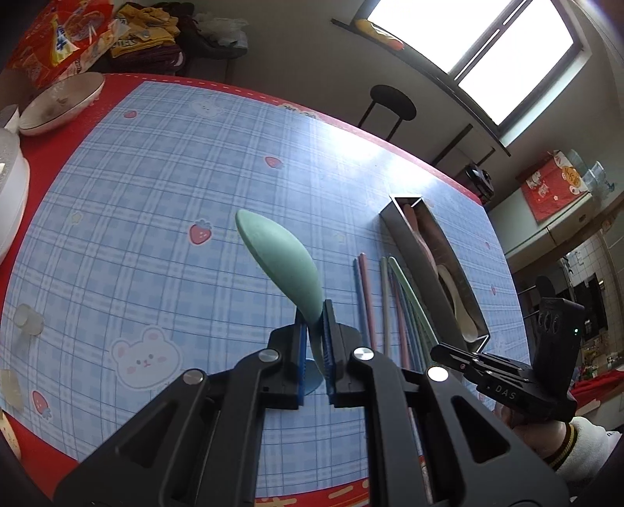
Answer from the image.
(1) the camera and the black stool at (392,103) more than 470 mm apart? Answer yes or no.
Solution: yes
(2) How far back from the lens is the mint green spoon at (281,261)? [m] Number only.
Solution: 0.091
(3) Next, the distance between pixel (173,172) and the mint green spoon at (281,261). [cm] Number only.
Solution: 25.0
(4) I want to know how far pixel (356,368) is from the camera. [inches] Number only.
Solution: 2.9
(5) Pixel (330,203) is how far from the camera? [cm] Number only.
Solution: 34.2
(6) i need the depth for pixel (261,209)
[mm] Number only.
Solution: 286
